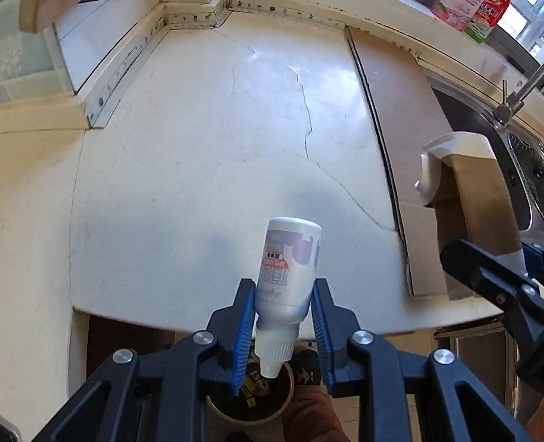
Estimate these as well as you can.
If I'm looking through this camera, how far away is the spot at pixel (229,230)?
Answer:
10.2 in
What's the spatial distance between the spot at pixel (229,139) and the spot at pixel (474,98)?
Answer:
27.9 in
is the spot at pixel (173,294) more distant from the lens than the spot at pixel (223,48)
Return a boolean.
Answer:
false
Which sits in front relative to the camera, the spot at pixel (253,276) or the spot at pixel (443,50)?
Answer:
the spot at pixel (253,276)
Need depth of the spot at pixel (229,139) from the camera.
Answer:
12.1 in
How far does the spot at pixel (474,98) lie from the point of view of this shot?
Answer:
21.8 in
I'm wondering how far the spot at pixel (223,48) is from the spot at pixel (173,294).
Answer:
15.6 in
